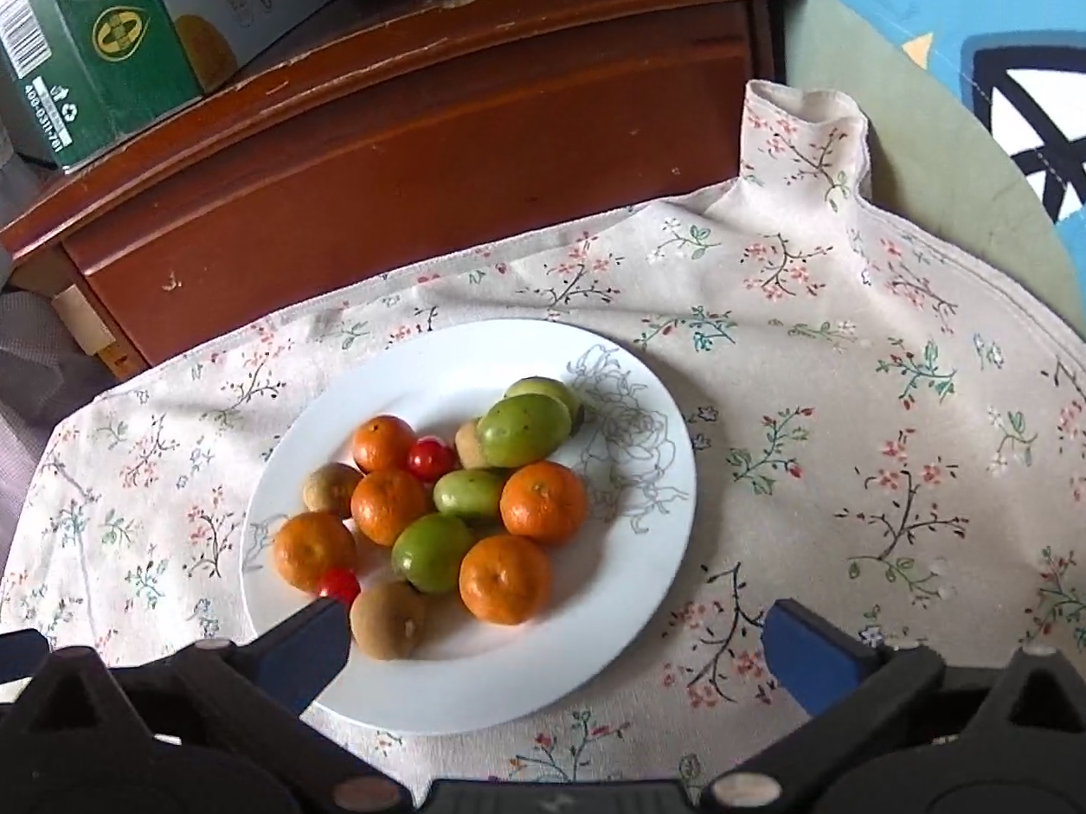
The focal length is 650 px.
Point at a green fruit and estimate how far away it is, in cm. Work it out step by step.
Pixel: (427, 556)
Edges: (415, 588), (445, 514)
Size in pixels = √((445 − 415)² + (588 − 514)²) = 80 px
Actual size ≈ 3.0 cm
Depth = focal length × actual size / size in pixels = 650 × 3.0 / 80 = 24.4 cm
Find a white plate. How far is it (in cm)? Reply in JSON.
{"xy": [470, 677], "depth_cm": 22.0}
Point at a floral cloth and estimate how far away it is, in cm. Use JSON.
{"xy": [917, 458], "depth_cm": 24.1}
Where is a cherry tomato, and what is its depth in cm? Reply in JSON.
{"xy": [432, 458], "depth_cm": 26.3}
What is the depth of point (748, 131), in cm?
29.1
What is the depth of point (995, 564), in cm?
20.1
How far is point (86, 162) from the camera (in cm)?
26.2
